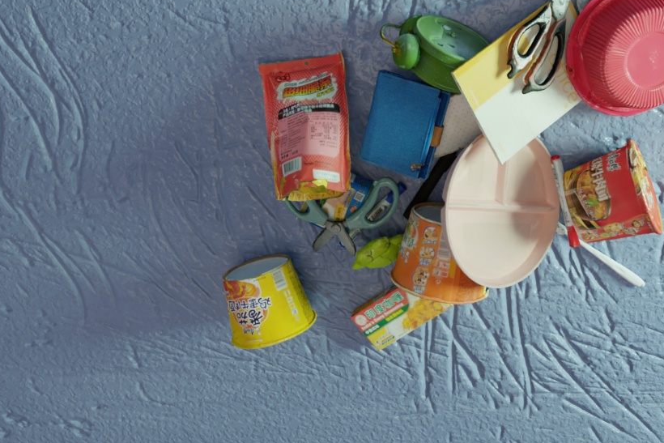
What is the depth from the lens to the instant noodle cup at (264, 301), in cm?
117.2
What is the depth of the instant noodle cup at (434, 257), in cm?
110.2
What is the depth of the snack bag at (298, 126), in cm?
104.8
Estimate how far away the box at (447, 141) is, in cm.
107.0
